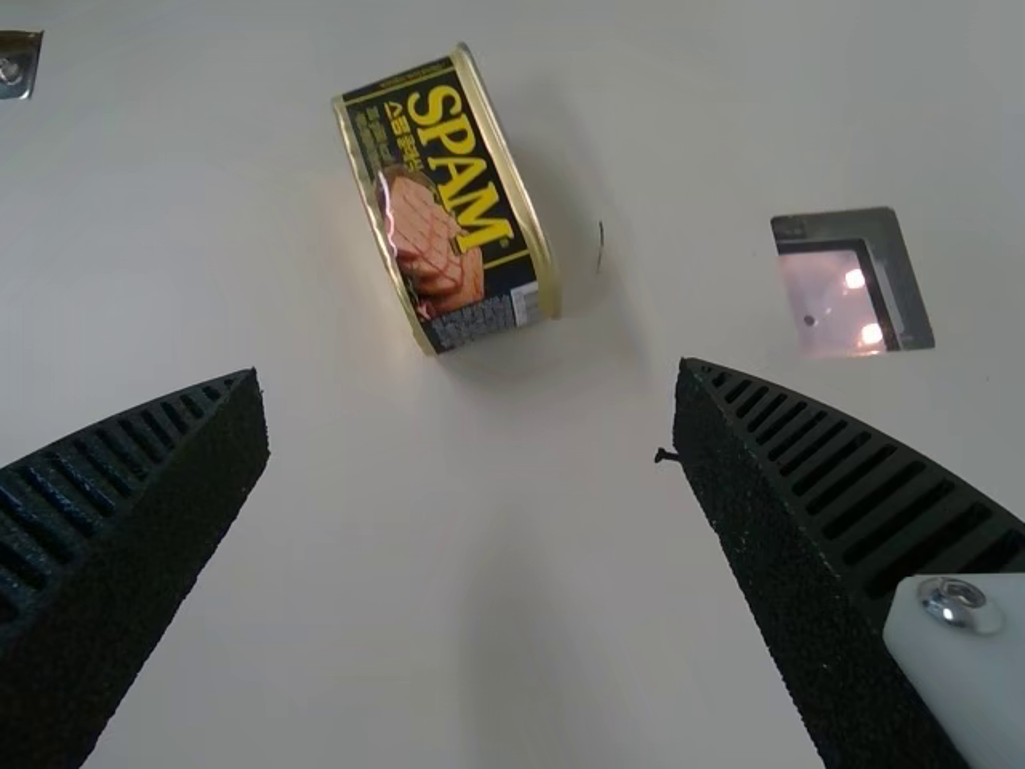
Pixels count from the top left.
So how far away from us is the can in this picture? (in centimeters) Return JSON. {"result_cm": 19.9}
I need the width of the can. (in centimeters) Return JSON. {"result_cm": 4.9}
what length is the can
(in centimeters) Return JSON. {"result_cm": 9.5}
